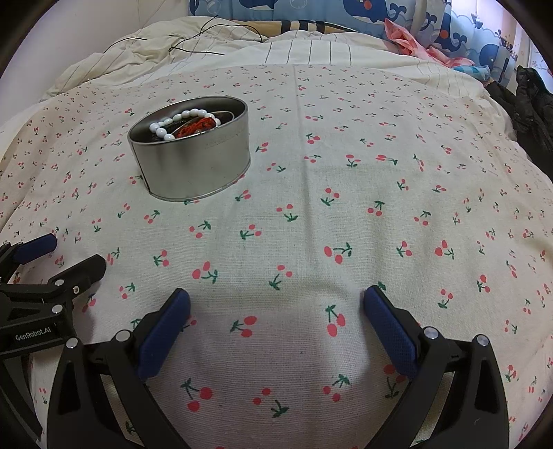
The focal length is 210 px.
1. Distance from camera to the round tin at pixel (x=194, y=162): does it exceed 11 inches? Answer yes or no.
no
2. I need the actual distance from the round tin at pixel (x=194, y=162) to the point at (x=221, y=84), not the on-screen one. A rough figure will do.
approx 10 inches
3. The point at (x=383, y=392) and the point at (x=136, y=158): which of them is farther from the lens?
Farther: the point at (x=136, y=158)
